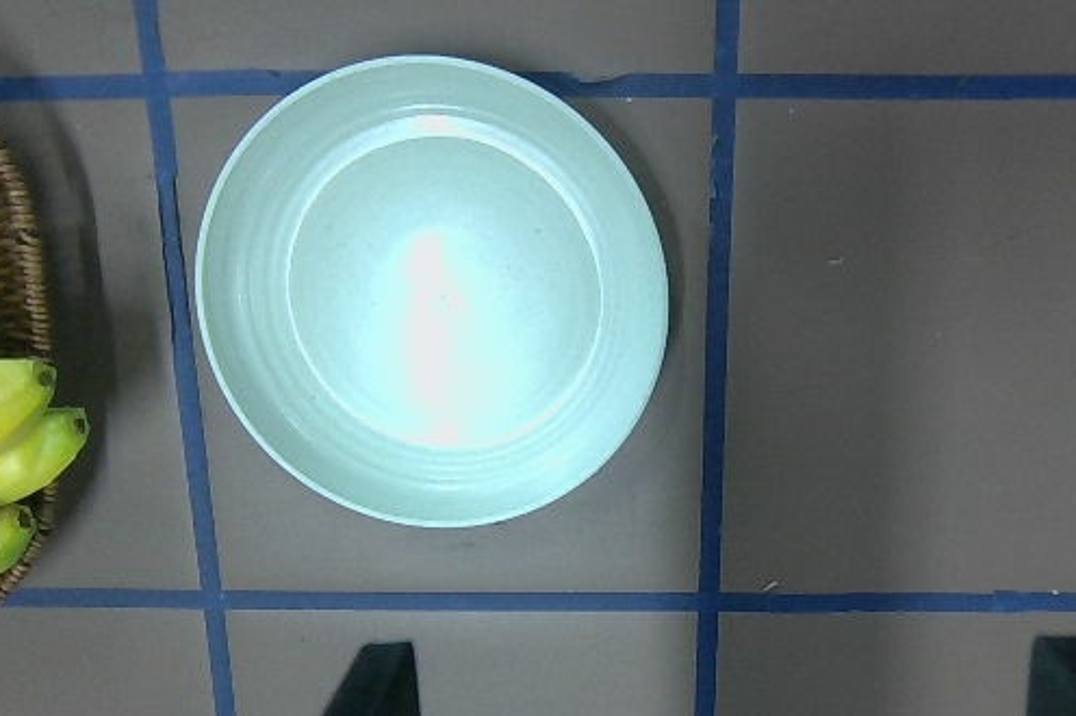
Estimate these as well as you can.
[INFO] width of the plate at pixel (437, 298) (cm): 19.7
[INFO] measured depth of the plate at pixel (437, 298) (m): 0.444
